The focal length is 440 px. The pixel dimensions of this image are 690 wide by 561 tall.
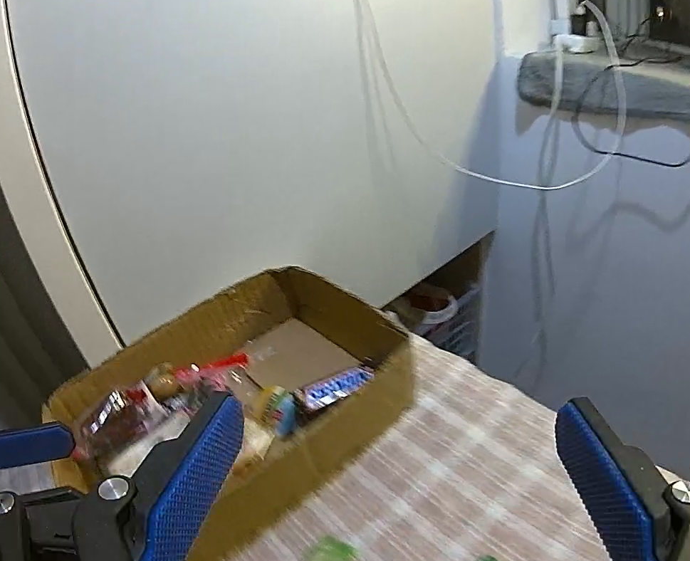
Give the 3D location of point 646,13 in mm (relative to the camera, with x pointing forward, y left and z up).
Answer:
(867, -842, 784)

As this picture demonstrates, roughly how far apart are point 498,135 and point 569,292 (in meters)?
0.301

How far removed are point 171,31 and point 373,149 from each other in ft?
0.931

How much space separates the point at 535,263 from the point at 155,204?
62.9 cm

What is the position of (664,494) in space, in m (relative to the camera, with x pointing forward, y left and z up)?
(0.061, -0.061, -0.043)

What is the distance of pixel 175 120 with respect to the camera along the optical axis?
1.169 feet

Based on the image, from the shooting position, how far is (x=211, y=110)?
14.75 inches

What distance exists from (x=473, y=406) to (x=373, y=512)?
0.111 m

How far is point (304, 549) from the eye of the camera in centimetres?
23.8

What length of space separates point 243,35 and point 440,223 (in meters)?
0.413

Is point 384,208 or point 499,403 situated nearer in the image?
point 499,403

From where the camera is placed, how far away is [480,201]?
2.333 ft

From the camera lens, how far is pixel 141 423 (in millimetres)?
295

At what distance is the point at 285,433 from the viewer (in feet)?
1.008

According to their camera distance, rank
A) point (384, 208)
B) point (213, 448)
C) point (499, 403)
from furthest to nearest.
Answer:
point (384, 208)
point (499, 403)
point (213, 448)

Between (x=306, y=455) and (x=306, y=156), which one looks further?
(x=306, y=156)

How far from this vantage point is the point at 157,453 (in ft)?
0.285

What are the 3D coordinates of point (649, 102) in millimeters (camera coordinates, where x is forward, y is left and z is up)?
(444, -395, 241)

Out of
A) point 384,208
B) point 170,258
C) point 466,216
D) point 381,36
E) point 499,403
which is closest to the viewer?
point 499,403

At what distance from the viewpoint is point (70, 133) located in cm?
29.7

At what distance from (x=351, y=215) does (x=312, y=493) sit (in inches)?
13.76

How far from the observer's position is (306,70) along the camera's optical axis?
42.1 cm

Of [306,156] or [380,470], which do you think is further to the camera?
[306,156]
